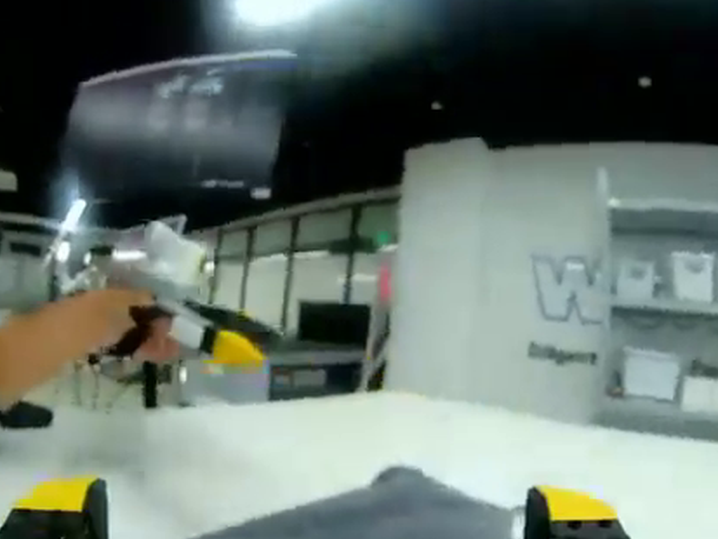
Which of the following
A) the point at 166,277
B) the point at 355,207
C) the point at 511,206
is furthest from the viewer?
the point at 355,207

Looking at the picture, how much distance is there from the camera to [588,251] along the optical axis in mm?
2342

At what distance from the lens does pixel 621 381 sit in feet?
5.847

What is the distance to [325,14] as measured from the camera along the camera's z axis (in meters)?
2.035

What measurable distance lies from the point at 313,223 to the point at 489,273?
2587mm

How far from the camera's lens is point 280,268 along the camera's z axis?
16.040 feet

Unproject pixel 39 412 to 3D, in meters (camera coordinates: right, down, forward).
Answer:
(-0.475, 0.200, 0.363)

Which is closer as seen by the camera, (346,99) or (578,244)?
(578,244)

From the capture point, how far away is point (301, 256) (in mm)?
4715

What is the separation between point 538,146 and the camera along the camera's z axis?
270.7 centimetres

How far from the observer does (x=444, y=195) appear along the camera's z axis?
9.749 ft

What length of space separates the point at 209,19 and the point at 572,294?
3178 mm

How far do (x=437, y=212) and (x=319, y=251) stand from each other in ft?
6.384

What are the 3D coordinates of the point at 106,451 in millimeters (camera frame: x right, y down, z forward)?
(-326, 231, 354)

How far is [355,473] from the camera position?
0.449m

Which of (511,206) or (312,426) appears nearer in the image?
(312,426)

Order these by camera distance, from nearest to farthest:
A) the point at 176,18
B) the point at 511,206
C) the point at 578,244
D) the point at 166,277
the point at 166,277, the point at 176,18, the point at 578,244, the point at 511,206

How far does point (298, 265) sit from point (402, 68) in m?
2.930

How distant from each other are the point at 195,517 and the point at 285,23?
2717 millimetres

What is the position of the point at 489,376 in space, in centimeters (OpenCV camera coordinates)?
(100.0, 76.7, 257.2)

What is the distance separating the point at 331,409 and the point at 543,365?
2.114m

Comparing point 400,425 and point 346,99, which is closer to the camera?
point 400,425

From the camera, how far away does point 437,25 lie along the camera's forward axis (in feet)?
6.414
